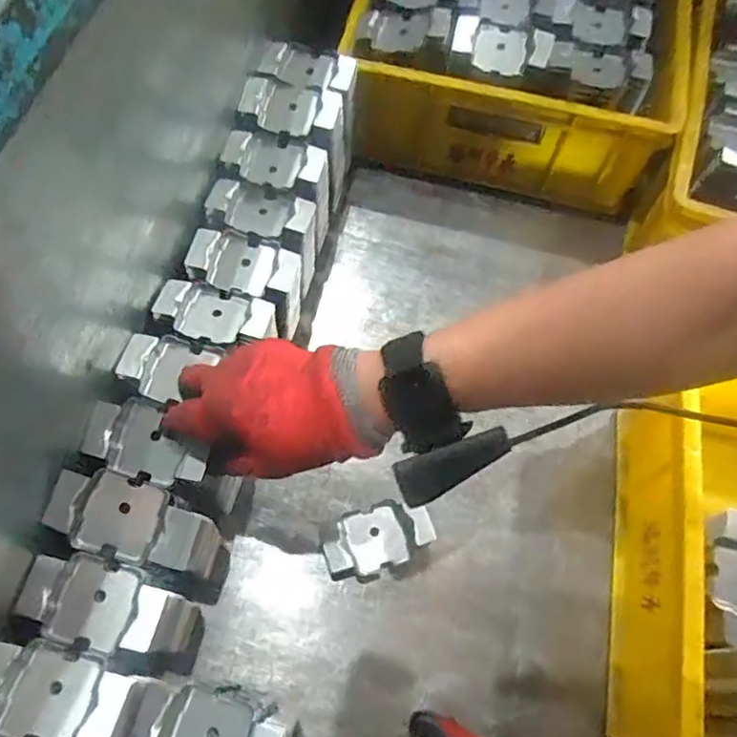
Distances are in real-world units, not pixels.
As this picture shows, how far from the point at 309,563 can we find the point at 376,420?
8.70 inches

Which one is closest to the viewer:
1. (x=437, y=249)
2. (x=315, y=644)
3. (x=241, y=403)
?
(x=241, y=403)

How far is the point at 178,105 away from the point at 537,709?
24.37 inches

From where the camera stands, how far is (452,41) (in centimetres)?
59.9

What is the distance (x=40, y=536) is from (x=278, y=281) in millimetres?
256

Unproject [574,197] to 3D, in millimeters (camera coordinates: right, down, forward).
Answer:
(221, -186, 694)

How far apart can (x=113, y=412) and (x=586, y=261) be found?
20.29 inches

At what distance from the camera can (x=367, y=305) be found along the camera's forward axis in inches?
25.29

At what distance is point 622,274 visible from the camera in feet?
1.053

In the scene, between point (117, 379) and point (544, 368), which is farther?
point (117, 379)

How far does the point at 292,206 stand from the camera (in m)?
0.535

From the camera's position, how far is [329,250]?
0.657 meters

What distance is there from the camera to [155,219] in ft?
1.738

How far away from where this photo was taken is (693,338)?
1.037 feet

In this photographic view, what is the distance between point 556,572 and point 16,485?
16.98 inches

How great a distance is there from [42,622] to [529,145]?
60.3cm

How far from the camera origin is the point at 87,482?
39.8 cm

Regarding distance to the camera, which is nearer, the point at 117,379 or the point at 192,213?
the point at 117,379

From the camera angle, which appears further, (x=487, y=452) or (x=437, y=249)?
(x=437, y=249)

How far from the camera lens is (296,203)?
53.5cm

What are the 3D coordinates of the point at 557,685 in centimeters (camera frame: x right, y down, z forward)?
(15.1, 25.6, 50.7)

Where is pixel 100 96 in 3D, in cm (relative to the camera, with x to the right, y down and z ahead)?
(-25.7, -26.0, 58.0)

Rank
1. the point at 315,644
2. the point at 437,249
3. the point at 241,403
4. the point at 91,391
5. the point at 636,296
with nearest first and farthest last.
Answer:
the point at 636,296 → the point at 241,403 → the point at 91,391 → the point at 315,644 → the point at 437,249
